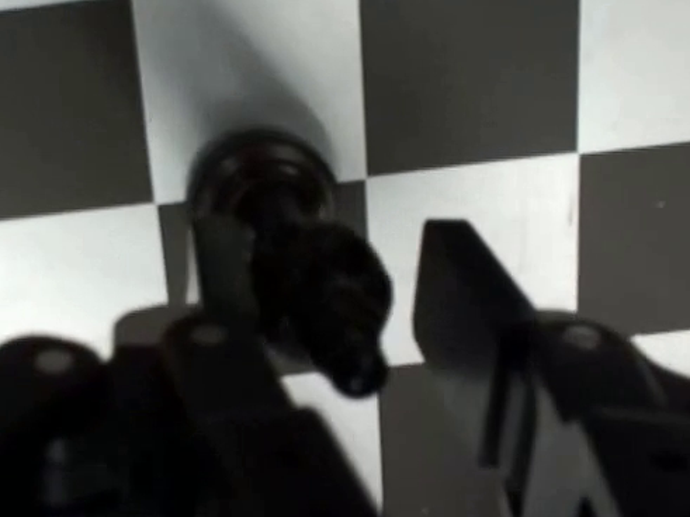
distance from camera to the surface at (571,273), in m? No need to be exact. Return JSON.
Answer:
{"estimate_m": 0.21}
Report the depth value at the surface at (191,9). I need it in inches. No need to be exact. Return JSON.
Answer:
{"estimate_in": 7}
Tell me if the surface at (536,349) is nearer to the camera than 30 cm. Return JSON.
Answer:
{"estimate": true}
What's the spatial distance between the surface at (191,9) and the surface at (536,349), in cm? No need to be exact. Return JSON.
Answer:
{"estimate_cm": 8}
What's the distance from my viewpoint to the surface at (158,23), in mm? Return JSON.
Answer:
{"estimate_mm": 174}
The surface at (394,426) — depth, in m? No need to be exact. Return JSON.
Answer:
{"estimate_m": 0.21}
